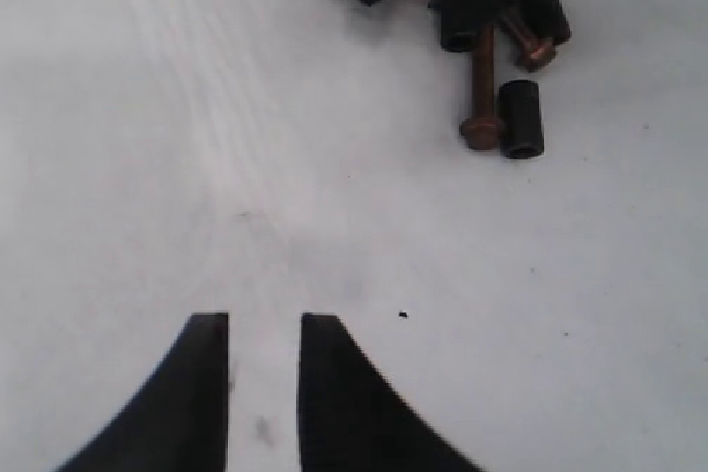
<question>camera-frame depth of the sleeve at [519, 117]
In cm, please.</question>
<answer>Roughly 32.9 cm.</answer>
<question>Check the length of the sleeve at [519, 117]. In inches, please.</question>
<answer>Roughly 1.5 in.</answer>
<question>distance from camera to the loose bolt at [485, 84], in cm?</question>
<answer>Roughly 34.0 cm.</answer>
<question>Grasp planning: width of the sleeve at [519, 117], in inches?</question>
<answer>Roughly 0.8 in.</answer>
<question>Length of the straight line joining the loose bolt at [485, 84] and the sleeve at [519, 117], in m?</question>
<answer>Roughly 0.023 m.</answer>
